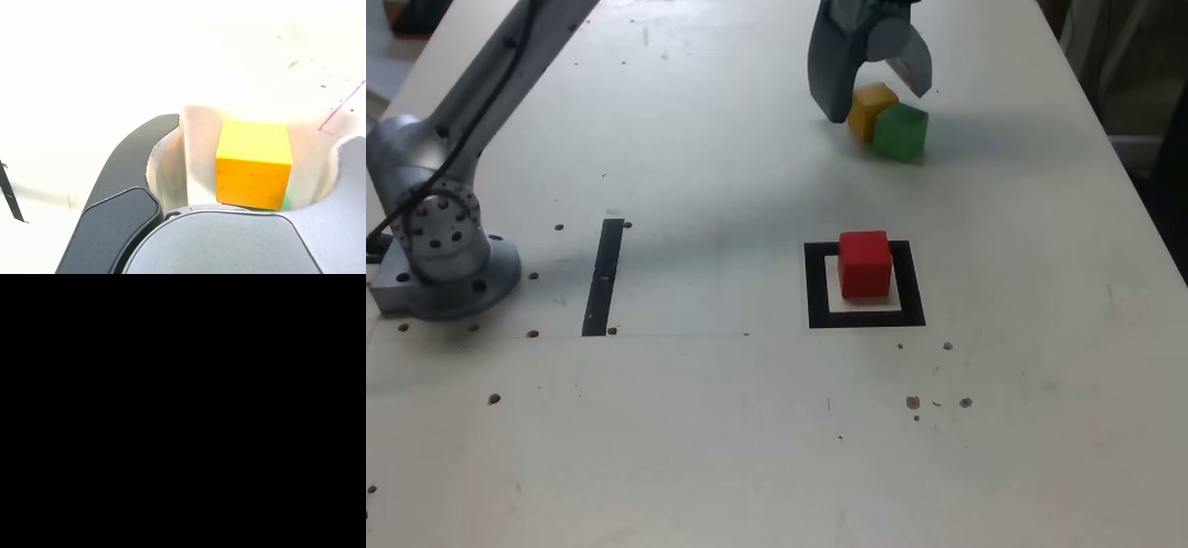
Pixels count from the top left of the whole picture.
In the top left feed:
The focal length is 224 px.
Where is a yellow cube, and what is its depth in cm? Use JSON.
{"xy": [253, 162], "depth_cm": 12.3}
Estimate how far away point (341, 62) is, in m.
0.118
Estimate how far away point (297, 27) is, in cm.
11.4
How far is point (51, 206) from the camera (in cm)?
30.4
